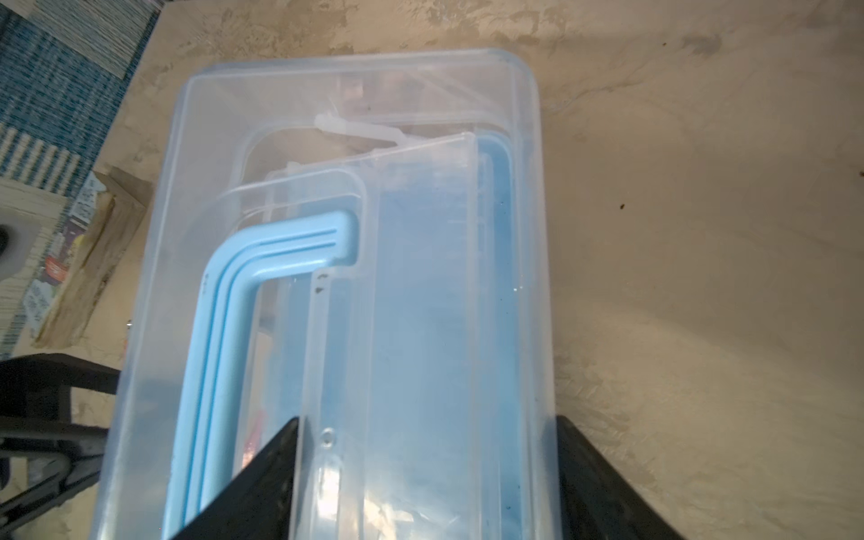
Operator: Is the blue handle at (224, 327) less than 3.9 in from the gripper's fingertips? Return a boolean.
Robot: True
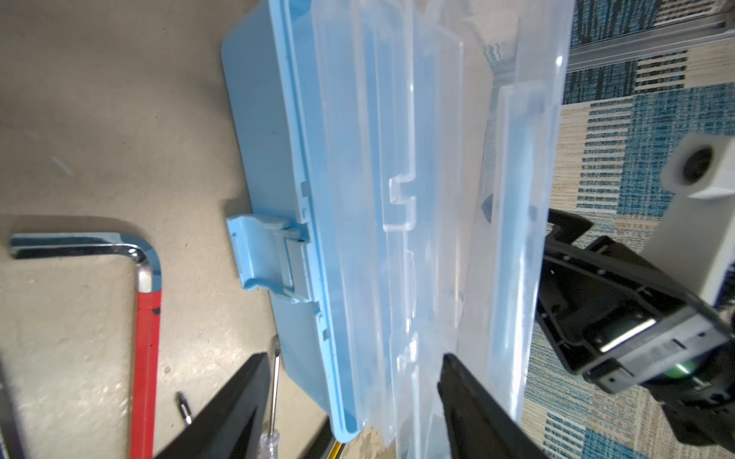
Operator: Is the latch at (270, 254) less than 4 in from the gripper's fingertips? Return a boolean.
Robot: True
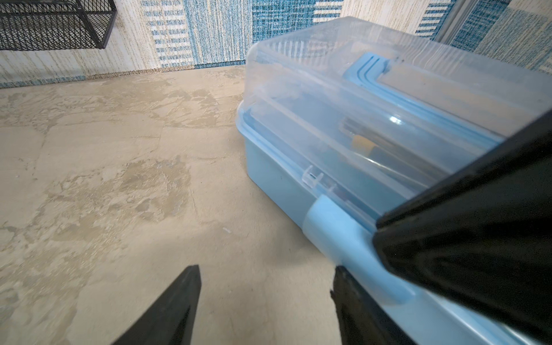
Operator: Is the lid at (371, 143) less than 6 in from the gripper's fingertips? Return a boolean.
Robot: True
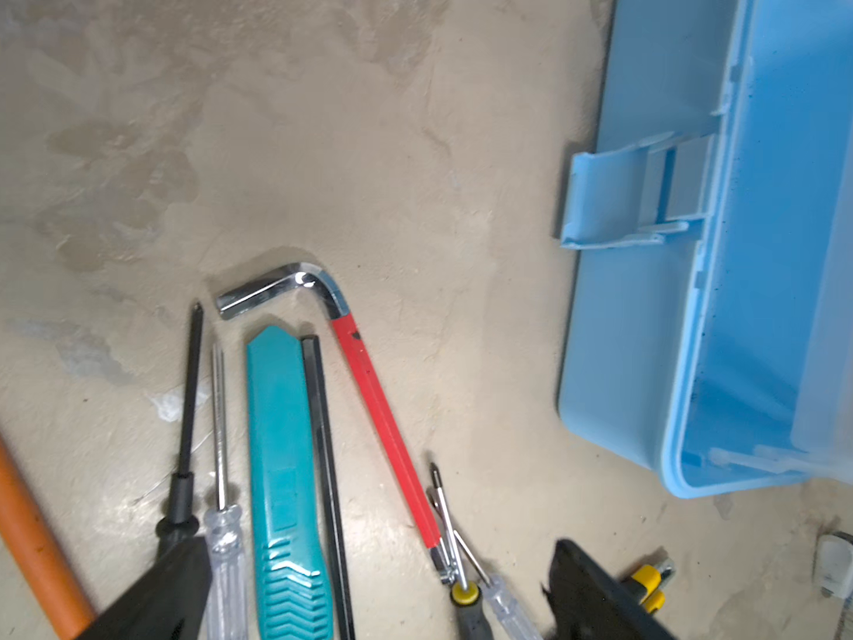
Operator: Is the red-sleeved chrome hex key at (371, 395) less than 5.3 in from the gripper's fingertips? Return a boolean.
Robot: True
